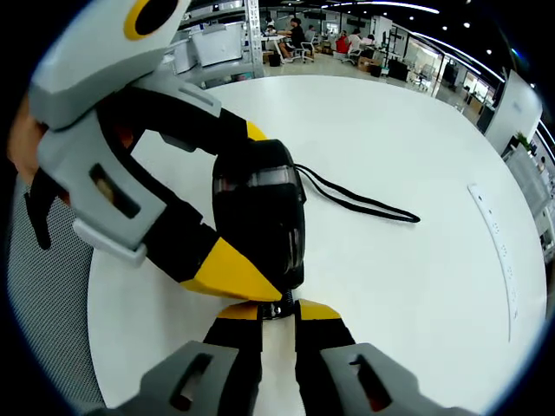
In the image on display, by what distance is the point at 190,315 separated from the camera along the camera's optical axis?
0.119 meters

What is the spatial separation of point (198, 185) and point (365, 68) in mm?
4623

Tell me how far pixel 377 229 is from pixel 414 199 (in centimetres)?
7.2

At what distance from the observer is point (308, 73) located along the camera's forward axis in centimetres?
253.4

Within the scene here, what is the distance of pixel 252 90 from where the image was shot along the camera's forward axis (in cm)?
34.4

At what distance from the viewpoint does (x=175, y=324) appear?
4.48 inches

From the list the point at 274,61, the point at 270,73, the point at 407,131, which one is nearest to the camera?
the point at 407,131

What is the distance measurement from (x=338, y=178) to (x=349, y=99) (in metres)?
0.251

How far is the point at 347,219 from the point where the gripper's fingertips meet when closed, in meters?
0.088

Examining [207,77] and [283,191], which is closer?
[283,191]

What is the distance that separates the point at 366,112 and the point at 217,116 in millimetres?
297

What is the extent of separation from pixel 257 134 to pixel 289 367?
0.177 m

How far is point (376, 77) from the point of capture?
8.894 ft

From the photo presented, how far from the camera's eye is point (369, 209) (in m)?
0.162

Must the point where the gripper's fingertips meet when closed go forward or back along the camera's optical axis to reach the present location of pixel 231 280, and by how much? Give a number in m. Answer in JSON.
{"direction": "back", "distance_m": 0.058}

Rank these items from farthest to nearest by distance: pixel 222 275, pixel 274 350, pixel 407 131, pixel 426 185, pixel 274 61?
pixel 274 61 → pixel 407 131 → pixel 426 185 → pixel 274 350 → pixel 222 275

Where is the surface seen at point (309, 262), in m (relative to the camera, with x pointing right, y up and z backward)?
(0.023, -0.039, -0.143)

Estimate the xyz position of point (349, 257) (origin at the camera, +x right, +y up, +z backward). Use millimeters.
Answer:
(58, -37, -142)

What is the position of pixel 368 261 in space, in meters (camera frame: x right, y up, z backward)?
(0.075, -0.040, -0.140)

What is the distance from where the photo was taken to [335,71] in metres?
2.694

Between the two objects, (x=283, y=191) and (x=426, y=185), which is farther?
(x=426, y=185)

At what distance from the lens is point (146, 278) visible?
13.4 cm

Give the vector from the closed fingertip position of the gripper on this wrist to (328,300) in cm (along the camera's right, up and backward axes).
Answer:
(3.2, -0.4, 0.0)

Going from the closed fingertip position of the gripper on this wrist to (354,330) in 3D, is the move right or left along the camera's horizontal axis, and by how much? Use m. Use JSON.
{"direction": "right", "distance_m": 0.052}

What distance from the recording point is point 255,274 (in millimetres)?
77

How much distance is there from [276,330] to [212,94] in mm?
481
